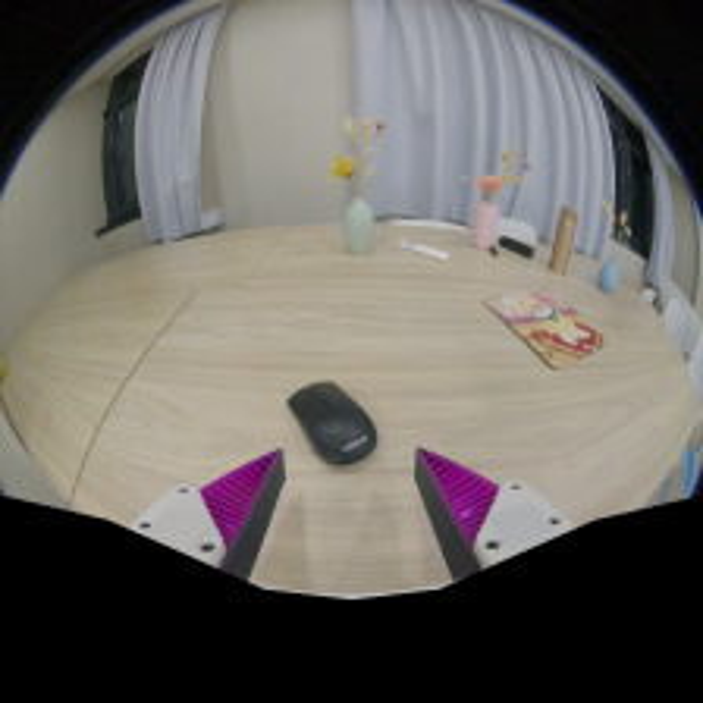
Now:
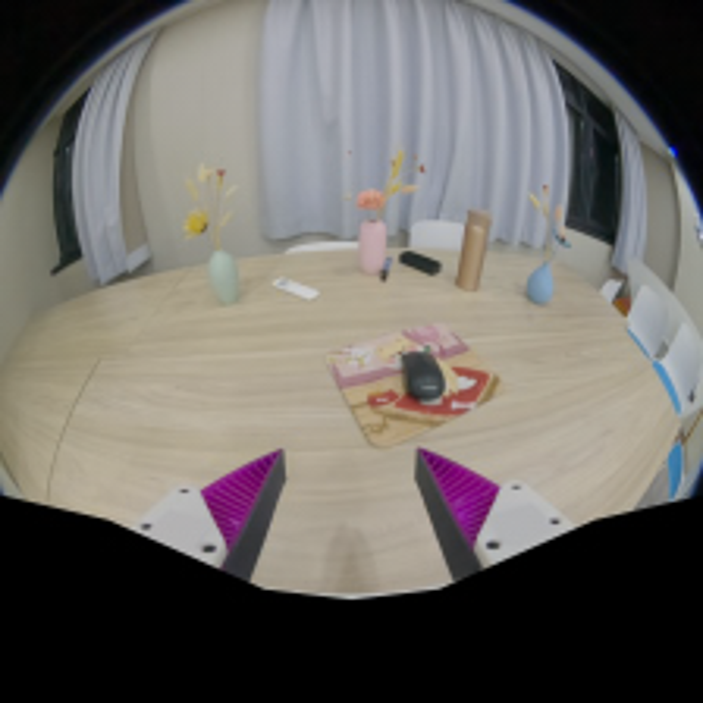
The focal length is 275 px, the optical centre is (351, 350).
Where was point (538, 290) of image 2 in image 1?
[607, 280]
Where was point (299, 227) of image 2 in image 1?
[386, 209]
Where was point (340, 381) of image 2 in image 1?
[505, 319]
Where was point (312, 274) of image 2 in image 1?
[429, 242]
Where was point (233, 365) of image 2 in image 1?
[397, 299]
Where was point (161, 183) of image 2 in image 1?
[243, 149]
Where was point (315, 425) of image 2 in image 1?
[501, 349]
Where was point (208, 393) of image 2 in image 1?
[381, 320]
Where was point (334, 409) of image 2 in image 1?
[510, 339]
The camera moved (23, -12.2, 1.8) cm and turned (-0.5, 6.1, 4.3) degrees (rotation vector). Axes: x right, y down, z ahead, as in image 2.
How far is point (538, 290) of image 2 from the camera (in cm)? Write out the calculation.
Same point in image 1: (607, 280)
Lens distortion: too large to triangulate
Depth ≈ 59.9 cm
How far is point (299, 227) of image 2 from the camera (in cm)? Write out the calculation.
Same point in image 1: (386, 209)
Lens distortion: too large to triangulate
Depth ≈ 116.8 cm
